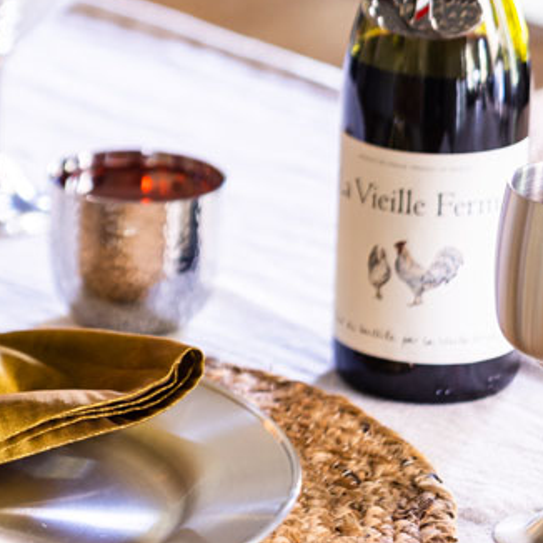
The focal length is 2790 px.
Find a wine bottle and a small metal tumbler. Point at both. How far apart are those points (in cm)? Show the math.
Wine bottle: at (430, 100), depth ≈ 116.3 cm
Small metal tumbler: at (134, 239), depth ≈ 120.8 cm
Difference in the image plane ≈ 13.7 cm
Depth difference = 120.8 - 116.3 = 4.5 cm
Total distance = sqrt(difference in the image plane^2 + depth difference^2) = sqrt(13.7^2 + 4.5^2) = 14.4 cm
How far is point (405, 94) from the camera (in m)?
1.17
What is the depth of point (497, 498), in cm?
108.9
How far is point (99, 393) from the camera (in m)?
1.07
